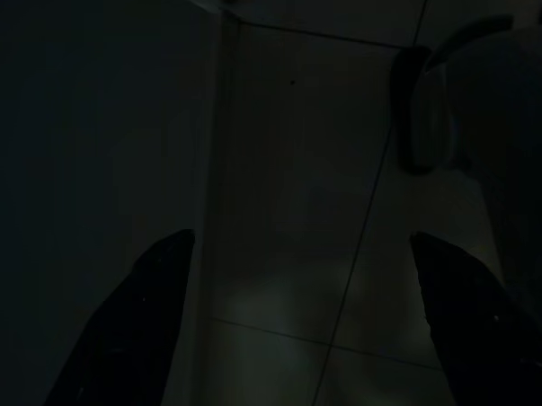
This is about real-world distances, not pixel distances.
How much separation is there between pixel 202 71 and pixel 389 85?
0.280 m

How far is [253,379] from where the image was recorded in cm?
79.5

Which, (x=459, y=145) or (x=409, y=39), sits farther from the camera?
(x=409, y=39)

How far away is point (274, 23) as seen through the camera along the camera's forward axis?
1.772 feet

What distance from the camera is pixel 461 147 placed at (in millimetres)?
198

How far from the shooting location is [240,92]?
22.92 inches

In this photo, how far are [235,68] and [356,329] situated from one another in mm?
526

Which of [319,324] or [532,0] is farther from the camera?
[319,324]

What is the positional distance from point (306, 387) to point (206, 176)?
20.80 inches

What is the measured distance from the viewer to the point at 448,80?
20.7cm

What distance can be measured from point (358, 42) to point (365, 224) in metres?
0.292

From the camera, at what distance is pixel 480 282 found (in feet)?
0.255

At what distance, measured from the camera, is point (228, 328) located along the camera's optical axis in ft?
2.493

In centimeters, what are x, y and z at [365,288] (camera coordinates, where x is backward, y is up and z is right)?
(-66.3, -15.9, 17.4)

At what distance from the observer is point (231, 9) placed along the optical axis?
54.2cm

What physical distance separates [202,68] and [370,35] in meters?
0.252

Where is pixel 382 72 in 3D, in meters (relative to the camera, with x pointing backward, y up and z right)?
(-0.539, 0.198, 0.169)

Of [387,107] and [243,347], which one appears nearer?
[387,107]

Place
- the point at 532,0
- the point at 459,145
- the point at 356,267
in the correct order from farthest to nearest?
1. the point at 356,267
2. the point at 532,0
3. the point at 459,145

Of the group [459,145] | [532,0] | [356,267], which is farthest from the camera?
[356,267]

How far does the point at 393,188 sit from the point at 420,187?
0.141 ft

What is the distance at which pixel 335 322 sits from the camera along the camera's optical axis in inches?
27.60

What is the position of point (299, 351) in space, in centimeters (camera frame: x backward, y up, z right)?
(-74.5, -30.9, 6.0)
